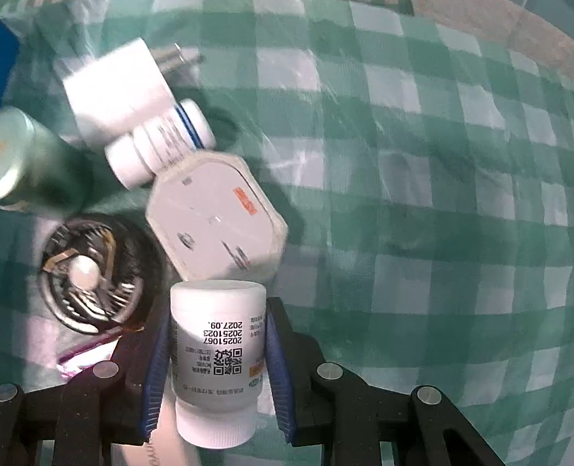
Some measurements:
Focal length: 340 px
Looking through the camera, the spot at (x=221, y=446) is about 4.0 inches away.
When the spot at (x=421, y=315) and the spot at (x=20, y=126) are compared by camera distance, the farther is the spot at (x=421, y=315).
The spot at (x=498, y=235) lies at roughly 7.2 inches from the camera.
Along the camera's viewing axis, the spot at (x=108, y=139) is 5.6 inches out.
Seen from the camera, the spot at (x=447, y=262) lies at a depth of 7.0 inches.
The estimated depth of the spot at (x=188, y=293) from the camera is 3.8 inches.
